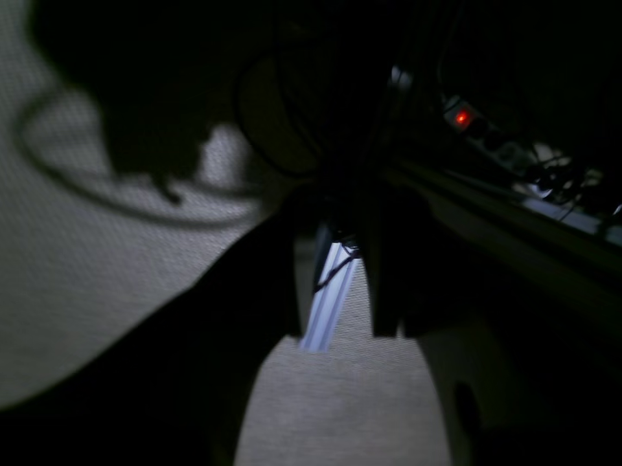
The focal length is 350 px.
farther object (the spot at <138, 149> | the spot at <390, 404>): The spot at <390, 404>
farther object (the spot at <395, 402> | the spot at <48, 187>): The spot at <395, 402>
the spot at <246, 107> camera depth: 585 mm
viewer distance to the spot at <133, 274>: 666 mm
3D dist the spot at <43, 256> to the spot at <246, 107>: 421 mm
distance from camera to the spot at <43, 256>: 639 mm
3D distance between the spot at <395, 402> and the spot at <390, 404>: 14 mm
